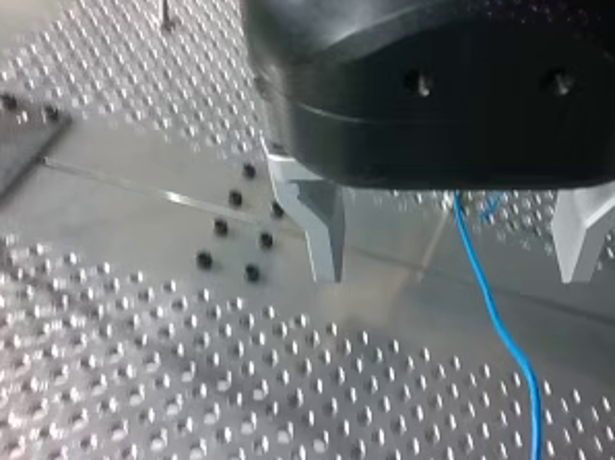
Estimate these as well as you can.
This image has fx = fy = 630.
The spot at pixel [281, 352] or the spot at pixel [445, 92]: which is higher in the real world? It's the spot at pixel [445, 92].
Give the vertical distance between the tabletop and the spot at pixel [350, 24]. It's 28.9cm up.
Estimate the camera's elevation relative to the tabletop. It's 32.6cm up.
